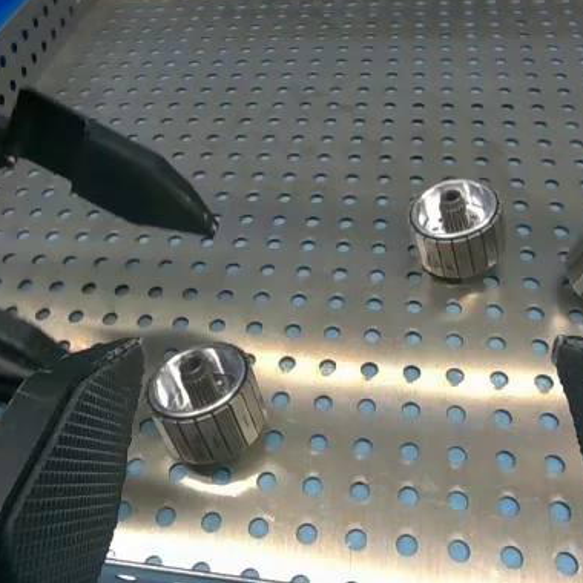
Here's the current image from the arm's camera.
1. would the small ribbed silver metal roller at <220, 388> be more than 0.02 m across
Write 1 for yes and 0 for no.
1
2. How far back from the lens is the small ribbed silver metal roller at <220, 388>?
In camera coordinates, the small ribbed silver metal roller at <220, 388> has a depth of 0.20 m.
